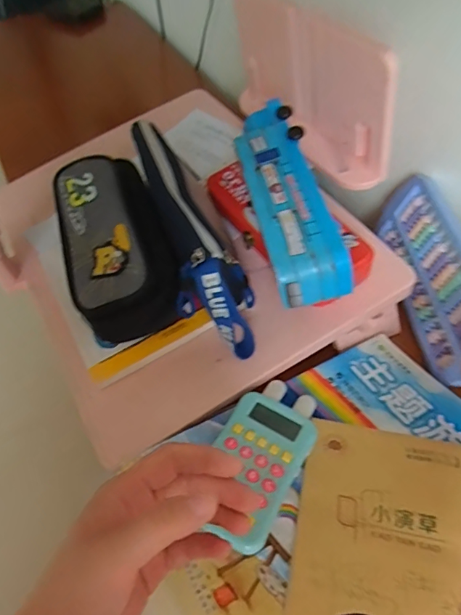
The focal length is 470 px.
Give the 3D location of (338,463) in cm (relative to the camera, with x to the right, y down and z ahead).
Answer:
(8.8, 12.6, 38.7)

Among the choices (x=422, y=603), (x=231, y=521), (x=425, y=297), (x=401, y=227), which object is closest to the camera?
(x=231, y=521)

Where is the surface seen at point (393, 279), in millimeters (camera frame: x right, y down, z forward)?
(158, -28, 456)

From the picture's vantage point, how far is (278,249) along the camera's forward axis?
38.7 cm

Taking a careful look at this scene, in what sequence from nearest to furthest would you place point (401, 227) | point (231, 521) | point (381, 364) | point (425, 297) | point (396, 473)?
1. point (231, 521)
2. point (396, 473)
3. point (381, 364)
4. point (425, 297)
5. point (401, 227)

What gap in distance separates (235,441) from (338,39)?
1.216 feet

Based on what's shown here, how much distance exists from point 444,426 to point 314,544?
6.14 inches

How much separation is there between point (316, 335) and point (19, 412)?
802 millimetres

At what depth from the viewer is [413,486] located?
36.9cm

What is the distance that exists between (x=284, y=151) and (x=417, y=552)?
35.1cm

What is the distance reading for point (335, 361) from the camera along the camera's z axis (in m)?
0.46

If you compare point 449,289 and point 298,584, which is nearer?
point 298,584

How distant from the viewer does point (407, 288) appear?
459 millimetres

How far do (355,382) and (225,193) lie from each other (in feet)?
0.80

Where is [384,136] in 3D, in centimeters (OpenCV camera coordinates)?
(14.9, -16.6, 45.2)

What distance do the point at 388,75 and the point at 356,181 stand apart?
128 mm

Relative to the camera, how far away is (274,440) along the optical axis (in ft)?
1.24

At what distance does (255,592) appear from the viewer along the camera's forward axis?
323 mm

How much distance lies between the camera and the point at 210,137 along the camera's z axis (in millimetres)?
621

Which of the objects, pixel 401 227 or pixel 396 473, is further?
pixel 401 227

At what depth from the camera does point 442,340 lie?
470 mm

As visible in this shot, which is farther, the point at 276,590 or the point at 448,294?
the point at 448,294

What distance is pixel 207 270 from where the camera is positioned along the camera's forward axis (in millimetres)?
365
